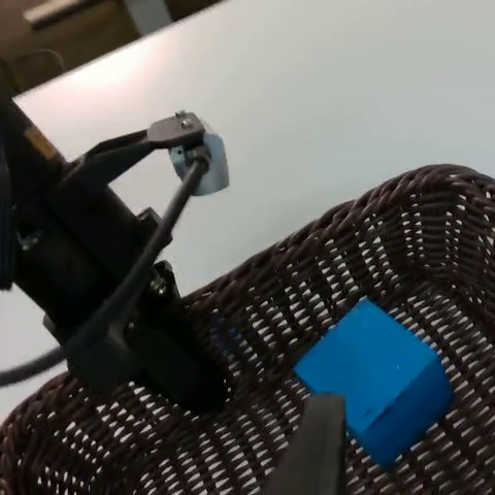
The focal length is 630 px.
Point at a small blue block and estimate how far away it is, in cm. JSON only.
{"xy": [388, 375], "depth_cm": 35.6}
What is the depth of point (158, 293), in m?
0.324
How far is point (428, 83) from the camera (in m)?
0.610
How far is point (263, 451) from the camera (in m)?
0.412
